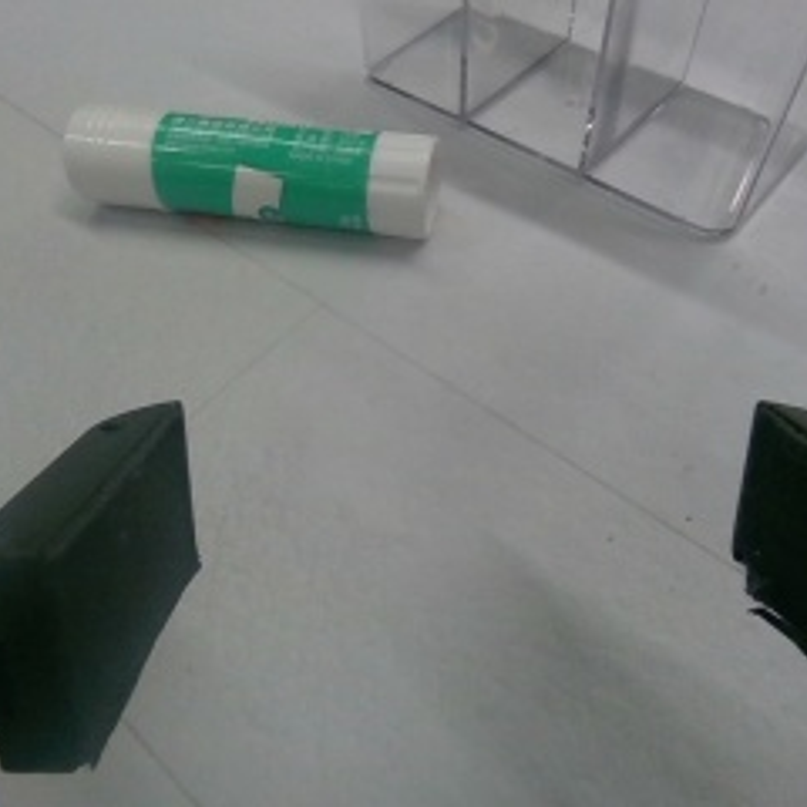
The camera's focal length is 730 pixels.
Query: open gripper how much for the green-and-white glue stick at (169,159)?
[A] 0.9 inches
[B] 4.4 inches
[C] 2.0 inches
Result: [A]
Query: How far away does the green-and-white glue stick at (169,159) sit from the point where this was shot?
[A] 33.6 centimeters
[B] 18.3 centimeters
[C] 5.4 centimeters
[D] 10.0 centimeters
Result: [B]
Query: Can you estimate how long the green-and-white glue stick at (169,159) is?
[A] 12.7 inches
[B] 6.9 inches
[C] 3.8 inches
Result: [C]
